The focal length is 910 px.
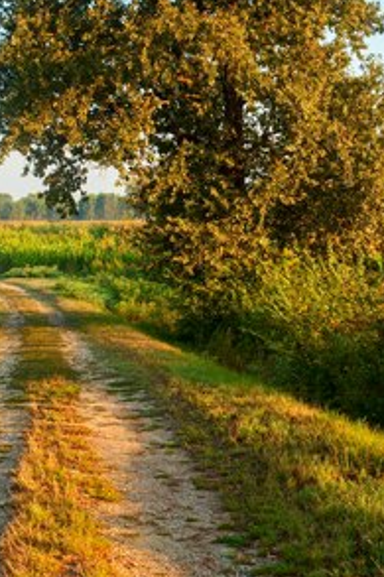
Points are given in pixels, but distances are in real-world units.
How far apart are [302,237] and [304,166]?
2.25 m

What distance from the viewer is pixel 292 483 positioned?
9973 millimetres

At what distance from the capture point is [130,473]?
11.1 m

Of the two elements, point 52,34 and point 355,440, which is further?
point 52,34

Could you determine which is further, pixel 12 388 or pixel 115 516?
pixel 12 388

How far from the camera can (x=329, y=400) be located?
16.0 meters

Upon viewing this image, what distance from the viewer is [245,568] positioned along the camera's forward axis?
8042mm

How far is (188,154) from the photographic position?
23.5 m

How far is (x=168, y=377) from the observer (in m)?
17.4

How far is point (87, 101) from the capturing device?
72.6 ft

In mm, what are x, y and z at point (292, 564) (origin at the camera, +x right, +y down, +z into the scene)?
(842, 2319, 7950)

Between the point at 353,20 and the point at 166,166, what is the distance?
6223 mm

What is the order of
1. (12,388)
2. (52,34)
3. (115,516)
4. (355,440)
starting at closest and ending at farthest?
(115,516), (355,440), (12,388), (52,34)

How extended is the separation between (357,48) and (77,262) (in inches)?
1025

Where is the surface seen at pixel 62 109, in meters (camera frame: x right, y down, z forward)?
(-3.18, -4.39, 22.04)

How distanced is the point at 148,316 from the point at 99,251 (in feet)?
57.2

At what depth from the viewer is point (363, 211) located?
76.9 feet

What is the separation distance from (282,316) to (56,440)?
262 inches

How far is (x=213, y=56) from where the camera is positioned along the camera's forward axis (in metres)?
21.2

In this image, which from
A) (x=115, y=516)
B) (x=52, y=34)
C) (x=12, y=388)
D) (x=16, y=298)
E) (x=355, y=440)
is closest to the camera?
(x=115, y=516)

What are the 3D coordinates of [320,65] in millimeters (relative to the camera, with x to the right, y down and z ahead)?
(3201, -5572, 22717)

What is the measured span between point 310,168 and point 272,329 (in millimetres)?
5760

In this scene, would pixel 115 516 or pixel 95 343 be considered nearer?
pixel 115 516
